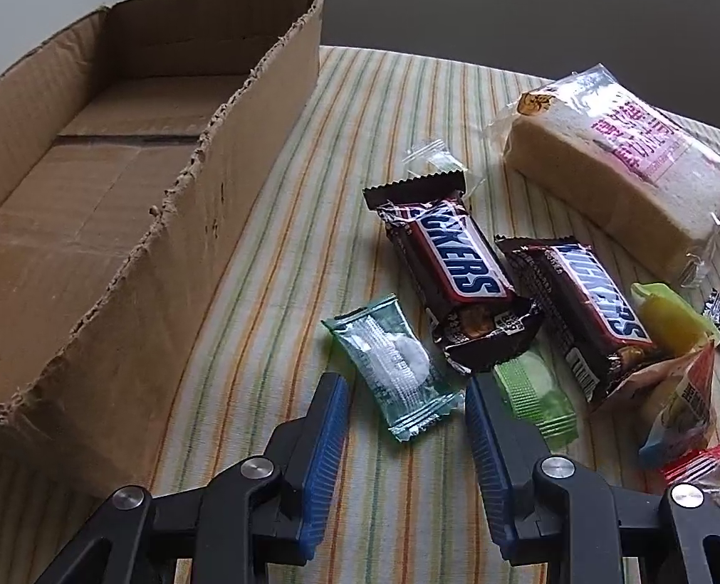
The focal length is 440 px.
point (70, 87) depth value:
21.1 cm.
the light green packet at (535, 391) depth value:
12.2 cm.
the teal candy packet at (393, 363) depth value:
12.8 cm.
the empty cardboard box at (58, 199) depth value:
17.7 cm.
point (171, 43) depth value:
23.7 cm.
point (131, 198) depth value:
17.6 cm.
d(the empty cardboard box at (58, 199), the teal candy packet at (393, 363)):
18.1 cm.
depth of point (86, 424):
7.4 cm.
